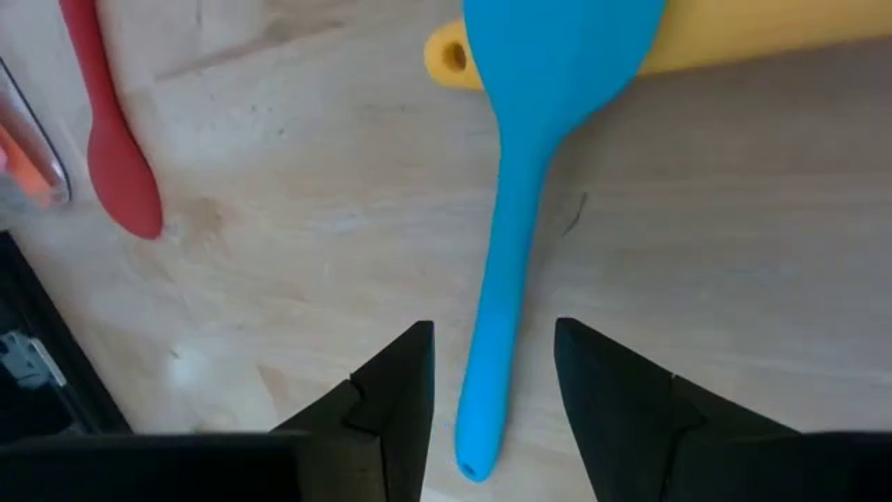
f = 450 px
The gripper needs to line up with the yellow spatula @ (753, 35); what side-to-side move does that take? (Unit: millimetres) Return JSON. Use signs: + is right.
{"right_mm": 36}
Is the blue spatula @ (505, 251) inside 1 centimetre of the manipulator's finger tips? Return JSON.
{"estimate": false}
